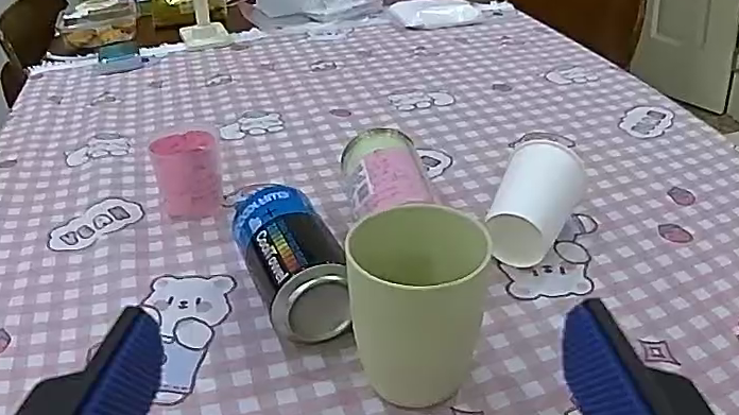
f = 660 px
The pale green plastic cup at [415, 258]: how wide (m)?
0.071 m
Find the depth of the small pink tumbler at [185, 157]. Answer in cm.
53.6 cm
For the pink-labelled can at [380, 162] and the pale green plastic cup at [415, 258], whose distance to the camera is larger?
the pink-labelled can
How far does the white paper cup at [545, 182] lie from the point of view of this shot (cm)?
49.4 cm
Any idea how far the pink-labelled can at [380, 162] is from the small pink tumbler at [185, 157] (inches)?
6.5 in
